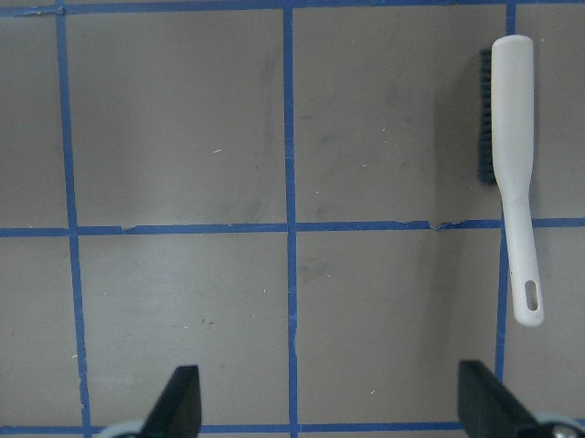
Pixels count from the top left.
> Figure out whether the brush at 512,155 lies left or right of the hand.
right
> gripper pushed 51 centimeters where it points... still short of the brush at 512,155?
no
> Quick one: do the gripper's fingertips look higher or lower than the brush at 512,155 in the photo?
lower
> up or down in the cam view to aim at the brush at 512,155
up
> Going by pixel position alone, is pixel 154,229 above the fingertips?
yes
